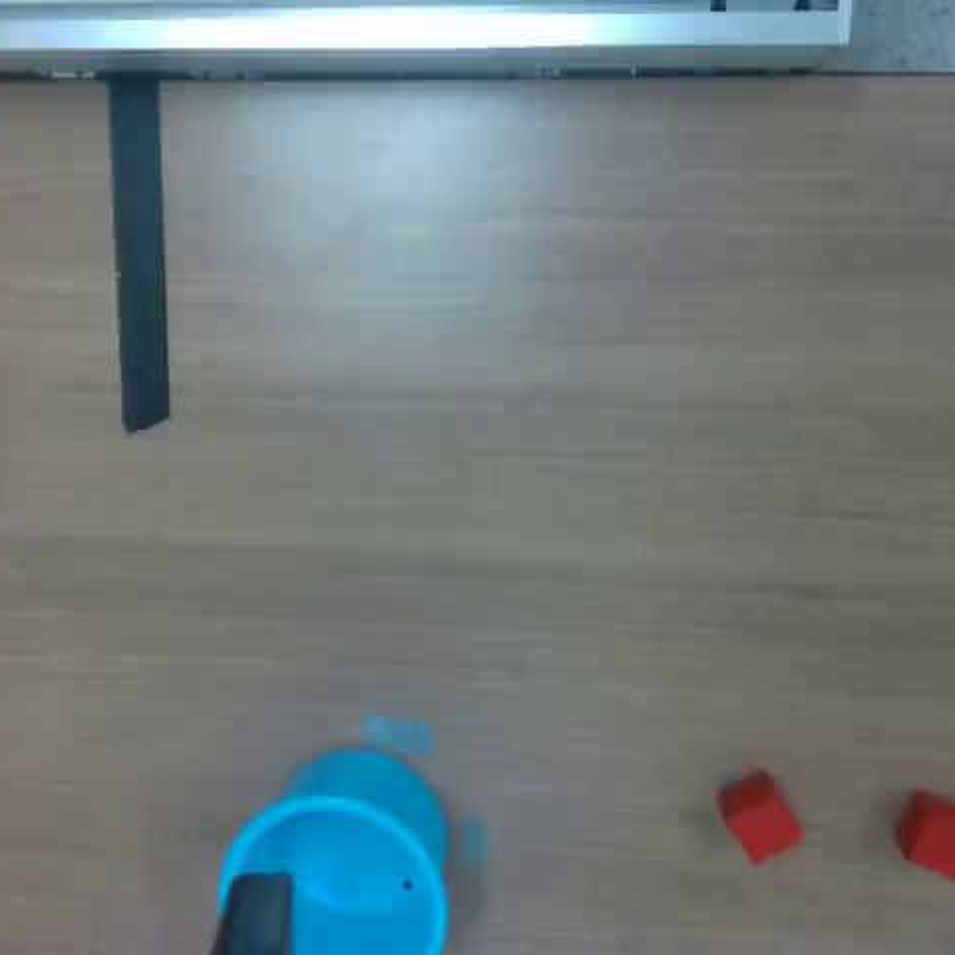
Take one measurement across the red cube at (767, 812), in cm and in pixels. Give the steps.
Actual size ≈ 2.7 cm
Opposite edges: (733, 831), (787, 802)
Apparent size = √((787 − 733)² + (831 − 802)²) = 61 px
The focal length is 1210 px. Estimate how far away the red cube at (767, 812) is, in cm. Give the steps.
Distance = focal length × actual size ÷ apparent size = 1210 × 2.7 ÷ 61 = 53.6 cm
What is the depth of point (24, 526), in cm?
59.0
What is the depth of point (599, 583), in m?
0.552
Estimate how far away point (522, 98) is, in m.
0.517
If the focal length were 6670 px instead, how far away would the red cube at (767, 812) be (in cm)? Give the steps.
Distance = focal length × actual size ÷ apparent size = 6670 × 2.7 ÷ 61 = 295.2 cm
